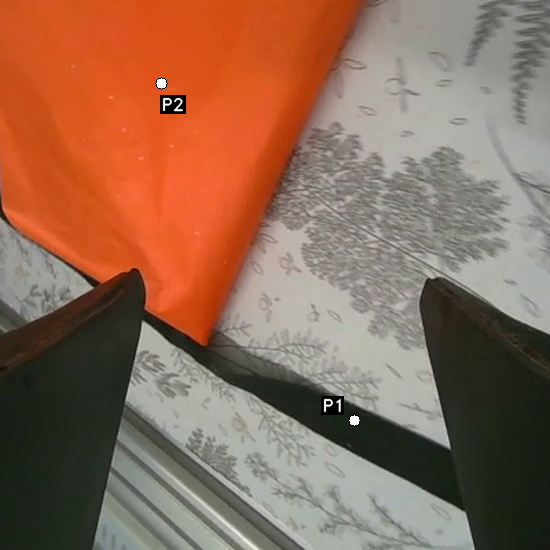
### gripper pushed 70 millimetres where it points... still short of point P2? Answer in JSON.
{"result": true}

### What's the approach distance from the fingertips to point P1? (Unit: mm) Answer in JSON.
{"result_mm": 13}

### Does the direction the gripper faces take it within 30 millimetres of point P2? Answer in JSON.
{"result": false}

